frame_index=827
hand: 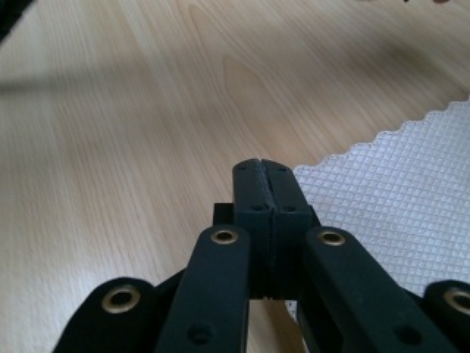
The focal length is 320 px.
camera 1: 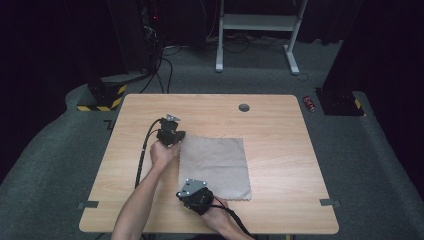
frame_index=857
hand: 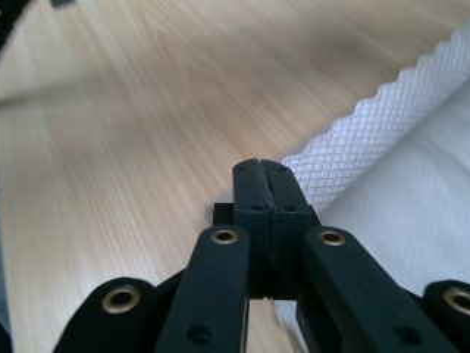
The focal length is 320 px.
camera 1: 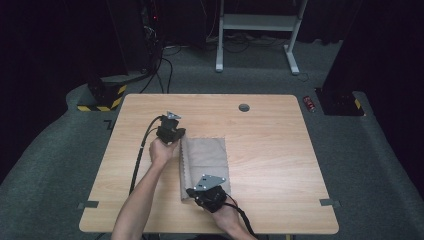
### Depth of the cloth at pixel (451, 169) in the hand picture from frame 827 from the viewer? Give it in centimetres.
16.2

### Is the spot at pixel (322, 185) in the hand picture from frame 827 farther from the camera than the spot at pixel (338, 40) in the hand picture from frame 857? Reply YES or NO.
NO.

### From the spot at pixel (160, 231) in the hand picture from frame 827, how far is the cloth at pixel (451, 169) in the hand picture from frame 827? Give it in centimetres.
14.7

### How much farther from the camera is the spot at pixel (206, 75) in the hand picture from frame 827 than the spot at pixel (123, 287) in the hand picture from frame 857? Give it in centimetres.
12.6

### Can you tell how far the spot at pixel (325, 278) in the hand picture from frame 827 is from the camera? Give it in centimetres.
6.2

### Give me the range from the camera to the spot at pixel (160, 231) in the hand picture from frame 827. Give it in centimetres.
13.6

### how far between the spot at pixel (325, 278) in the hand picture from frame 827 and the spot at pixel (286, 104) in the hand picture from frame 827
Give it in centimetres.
13.2

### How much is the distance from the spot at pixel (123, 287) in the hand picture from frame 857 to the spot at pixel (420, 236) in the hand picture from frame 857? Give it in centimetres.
13.7

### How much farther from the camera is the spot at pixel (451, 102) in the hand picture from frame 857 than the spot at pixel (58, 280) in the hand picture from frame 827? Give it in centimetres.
7.2

